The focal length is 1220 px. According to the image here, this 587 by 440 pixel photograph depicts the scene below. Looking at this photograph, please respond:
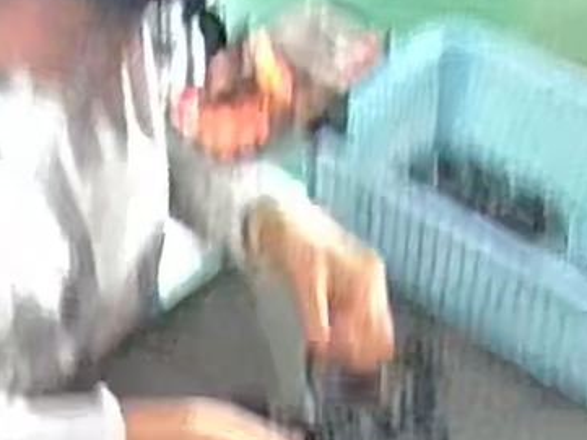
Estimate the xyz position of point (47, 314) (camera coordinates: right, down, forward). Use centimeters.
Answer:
(-17.6, 6.8, 87.0)

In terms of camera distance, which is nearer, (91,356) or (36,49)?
(36,49)

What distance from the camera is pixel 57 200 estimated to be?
0.903 meters

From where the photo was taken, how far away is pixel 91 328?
926mm

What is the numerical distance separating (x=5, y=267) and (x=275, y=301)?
241mm

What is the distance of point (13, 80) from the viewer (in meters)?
0.868

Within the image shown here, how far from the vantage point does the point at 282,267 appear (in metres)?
0.962

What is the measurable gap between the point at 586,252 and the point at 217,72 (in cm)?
53.3

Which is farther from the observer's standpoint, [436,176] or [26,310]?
[436,176]

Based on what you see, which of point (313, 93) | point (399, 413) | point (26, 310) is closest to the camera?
point (313, 93)

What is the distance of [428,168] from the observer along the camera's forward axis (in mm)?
1211

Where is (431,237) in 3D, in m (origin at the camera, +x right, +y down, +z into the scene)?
(0.117, 0.015, 1.041)

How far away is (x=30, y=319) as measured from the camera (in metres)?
0.891

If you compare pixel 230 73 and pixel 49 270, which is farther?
pixel 49 270

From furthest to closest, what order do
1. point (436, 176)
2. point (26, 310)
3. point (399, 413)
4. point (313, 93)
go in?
point (436, 176) → point (399, 413) → point (26, 310) → point (313, 93)

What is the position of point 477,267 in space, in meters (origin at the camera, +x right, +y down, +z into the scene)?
(0.152, 0.039, 1.019)

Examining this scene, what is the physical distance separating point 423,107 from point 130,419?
55.1 centimetres

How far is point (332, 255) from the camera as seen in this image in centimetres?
90.1

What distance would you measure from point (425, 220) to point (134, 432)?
35.4 cm

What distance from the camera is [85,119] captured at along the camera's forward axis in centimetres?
90.6

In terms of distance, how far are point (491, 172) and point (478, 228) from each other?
8.96 inches

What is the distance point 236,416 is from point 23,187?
0.231m

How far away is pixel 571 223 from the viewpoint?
118.2 centimetres
